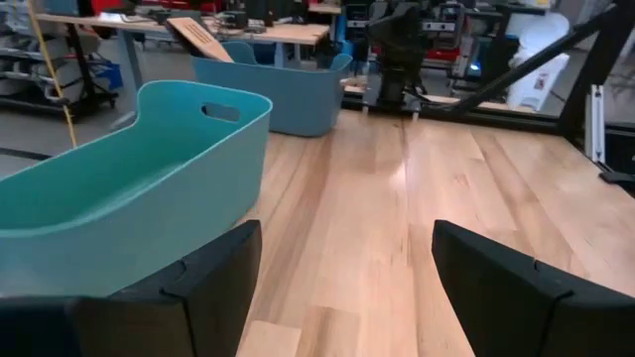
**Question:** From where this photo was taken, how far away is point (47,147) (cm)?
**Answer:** 221.9

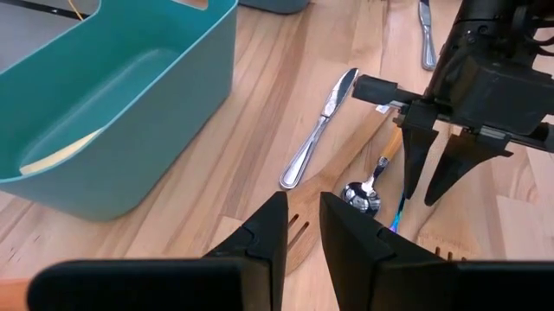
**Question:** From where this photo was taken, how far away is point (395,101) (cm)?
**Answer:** 24.1

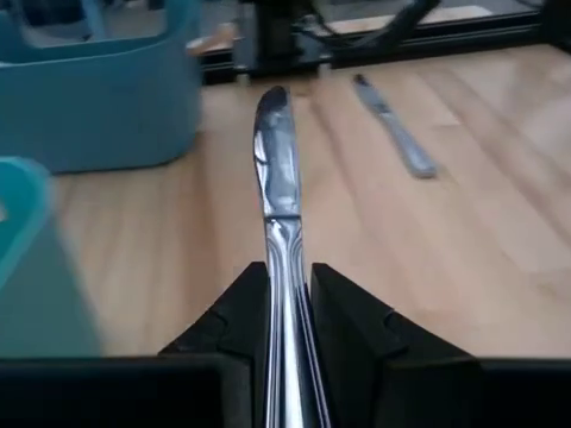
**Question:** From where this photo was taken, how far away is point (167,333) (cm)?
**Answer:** 23.8

